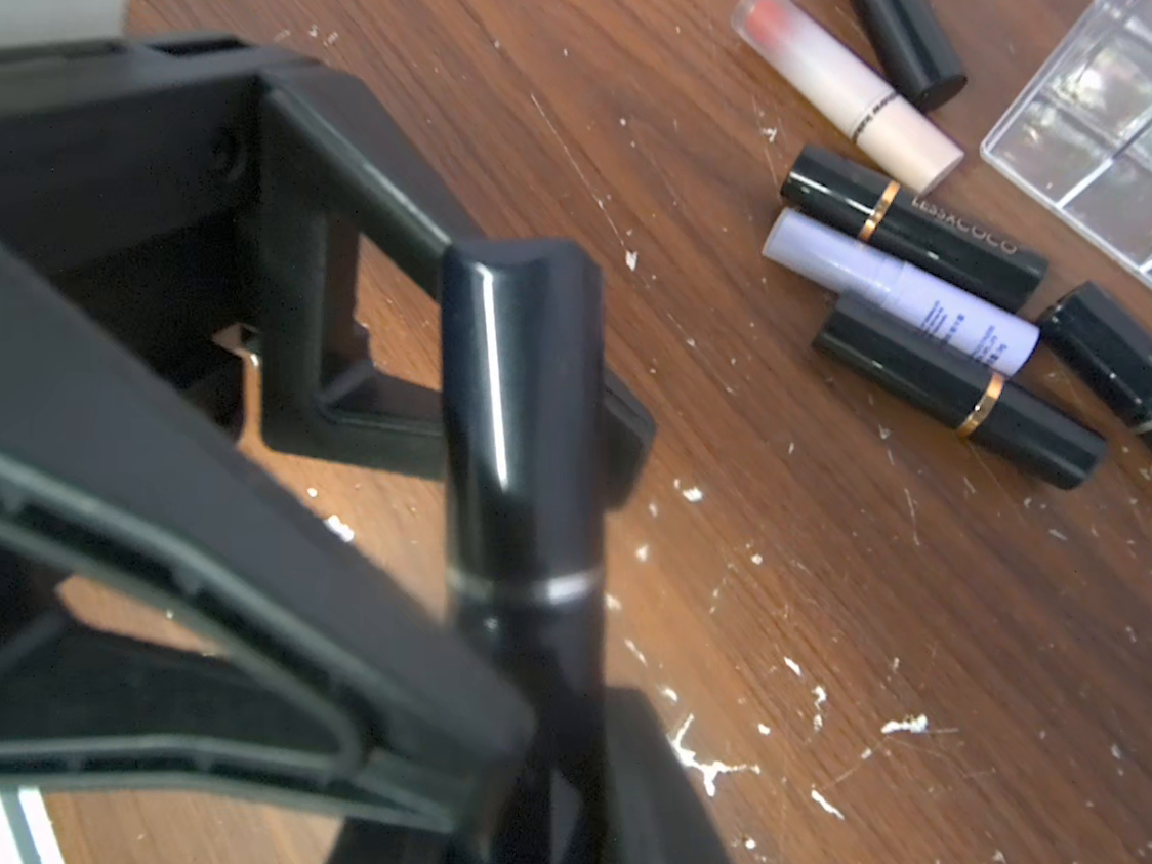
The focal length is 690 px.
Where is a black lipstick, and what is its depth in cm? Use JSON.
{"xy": [526, 465], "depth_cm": 8.5}
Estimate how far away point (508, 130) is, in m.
0.290
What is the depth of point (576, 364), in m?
0.087
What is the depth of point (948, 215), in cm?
22.8
